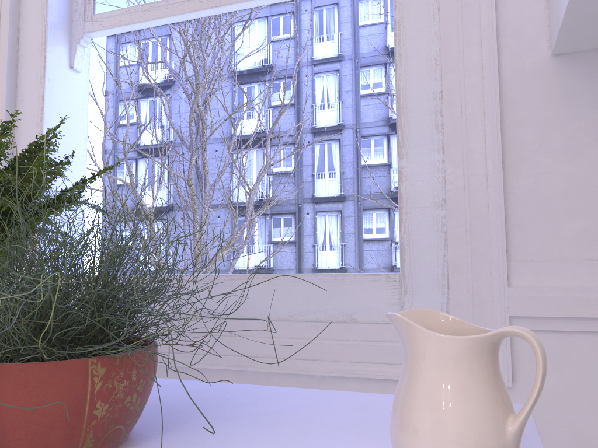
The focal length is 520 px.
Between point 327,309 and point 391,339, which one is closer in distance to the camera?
point 391,339

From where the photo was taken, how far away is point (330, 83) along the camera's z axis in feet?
15.6

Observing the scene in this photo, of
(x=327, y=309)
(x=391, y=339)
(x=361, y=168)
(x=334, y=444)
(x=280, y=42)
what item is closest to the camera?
(x=334, y=444)

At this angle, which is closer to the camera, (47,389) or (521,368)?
(47,389)

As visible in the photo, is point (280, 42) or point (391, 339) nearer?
point (391, 339)

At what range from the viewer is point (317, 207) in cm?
469

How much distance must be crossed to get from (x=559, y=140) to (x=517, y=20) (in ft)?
0.87

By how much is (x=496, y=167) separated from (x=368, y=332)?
429 mm

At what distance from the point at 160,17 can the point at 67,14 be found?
34 cm

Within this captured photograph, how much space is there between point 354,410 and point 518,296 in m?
0.46

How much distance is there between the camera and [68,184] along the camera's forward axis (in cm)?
159

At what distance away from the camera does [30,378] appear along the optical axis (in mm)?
482

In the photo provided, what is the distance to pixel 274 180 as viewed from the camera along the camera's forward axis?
4857 mm

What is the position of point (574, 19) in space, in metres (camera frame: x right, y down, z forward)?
(0.47, -0.35, 0.88)

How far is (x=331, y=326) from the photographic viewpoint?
1133 millimetres

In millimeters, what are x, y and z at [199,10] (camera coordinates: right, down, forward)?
(-284, -608, 1475)

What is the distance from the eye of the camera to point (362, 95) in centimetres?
464

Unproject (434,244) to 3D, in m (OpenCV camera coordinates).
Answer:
(0.29, 0.04, 1.11)

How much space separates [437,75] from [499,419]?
87 cm

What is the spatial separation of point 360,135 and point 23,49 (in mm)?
3364

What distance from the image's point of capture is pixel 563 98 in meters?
1.02

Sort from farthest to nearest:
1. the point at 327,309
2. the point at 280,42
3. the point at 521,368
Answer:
the point at 280,42 → the point at 327,309 → the point at 521,368

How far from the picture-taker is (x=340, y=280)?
1.17 m
